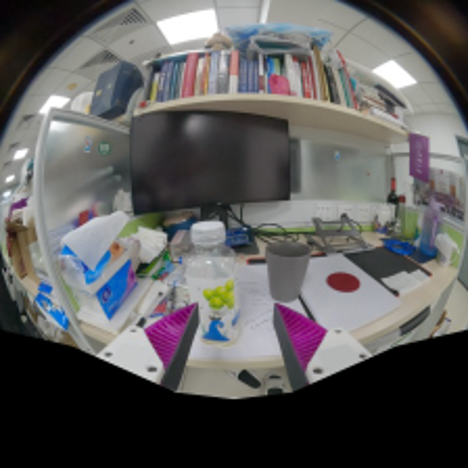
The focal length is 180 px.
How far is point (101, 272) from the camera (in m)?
0.241
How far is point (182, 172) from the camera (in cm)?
50.6
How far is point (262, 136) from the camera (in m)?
0.544
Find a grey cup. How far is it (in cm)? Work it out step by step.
Position in the image: (287, 268)
Endpoints: (268, 271), (306, 271)
Apparent span = 306 - 268 = 38 px
True span ≈ 6.6 cm
Distance = focal length · true span / apparent span = 180 · 6.6 / 38 = 31.3 cm
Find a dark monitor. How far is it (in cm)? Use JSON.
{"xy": [207, 161], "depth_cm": 51.9}
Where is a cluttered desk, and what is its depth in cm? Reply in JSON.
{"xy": [356, 293], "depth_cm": 30.1}
